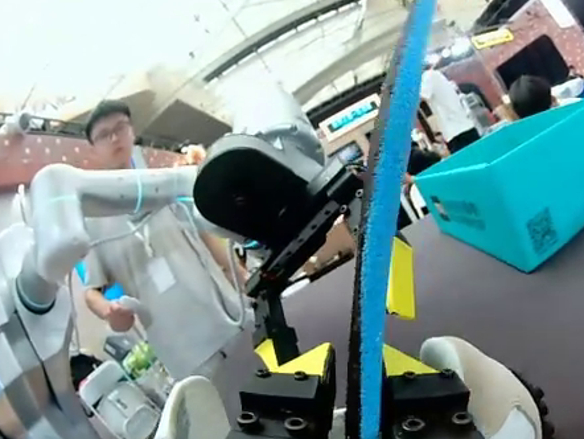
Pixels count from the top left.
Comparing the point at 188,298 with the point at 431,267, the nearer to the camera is the point at 431,267.
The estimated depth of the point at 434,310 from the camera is 31.4 cm.
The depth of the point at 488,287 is 27.1 cm.
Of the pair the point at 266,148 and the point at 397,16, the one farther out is the point at 397,16.
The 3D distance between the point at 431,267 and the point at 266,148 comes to 37.8 cm.
